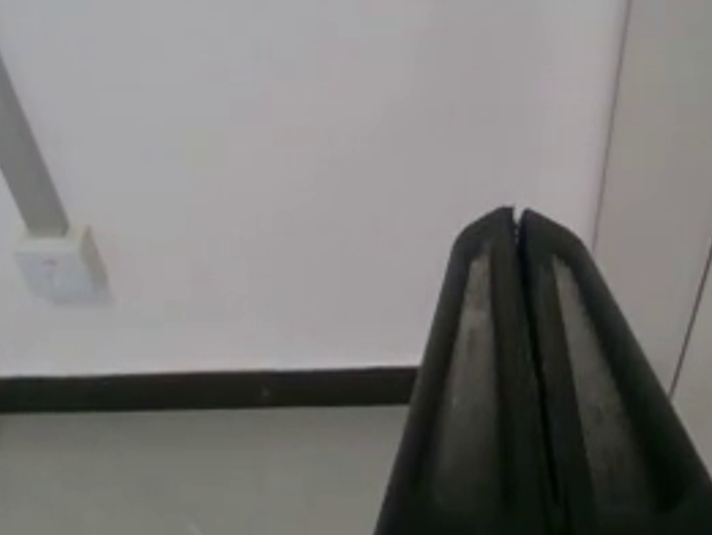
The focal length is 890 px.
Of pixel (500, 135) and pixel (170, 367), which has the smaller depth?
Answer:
That's pixel (500, 135).
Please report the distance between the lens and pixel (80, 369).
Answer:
Roughly 112.5 centimeters from the viewpoint.
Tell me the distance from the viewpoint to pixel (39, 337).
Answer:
Roughly 108.6 centimeters.
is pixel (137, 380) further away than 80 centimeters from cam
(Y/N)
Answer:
Y
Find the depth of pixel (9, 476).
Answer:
111.4 centimeters from the camera.
